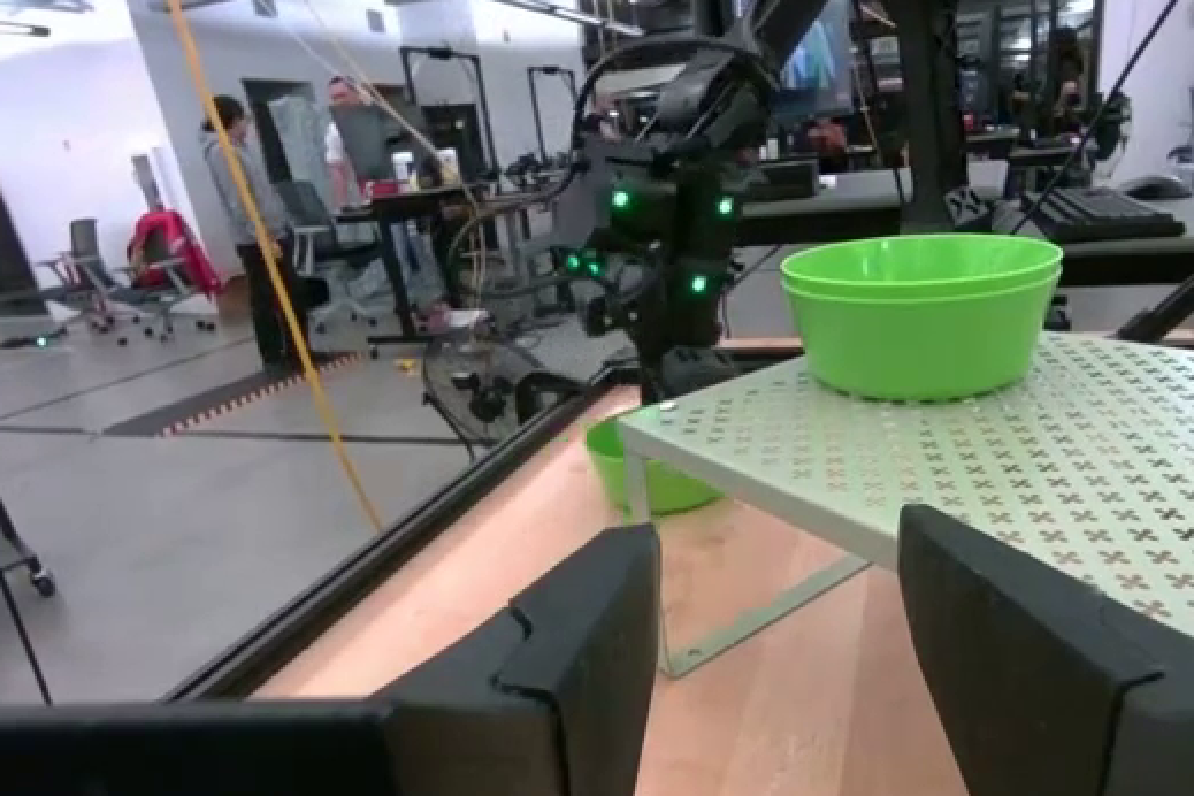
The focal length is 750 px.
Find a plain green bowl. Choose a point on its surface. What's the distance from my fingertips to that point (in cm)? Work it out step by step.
Where the fingertips would meet: at (772, 533), depth: about 11.0 cm
Plain green bowl: at (898, 350), depth: about 28.8 cm
Ahead = object depth - fingertip depth = 28.8 - 11.0 = 17.8 cm
Right of the fingertips: about 6.5 cm
Down from the fingertips: about -3.9 cm
Distance = sqrt(ahead^2 + right^2 + down^2) = sqrt(17.8^2 + 6.5^2 + (-3.9)^2) = 19.3 cm
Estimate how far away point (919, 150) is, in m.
0.668
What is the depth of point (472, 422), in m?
2.552
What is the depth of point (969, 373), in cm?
29.2
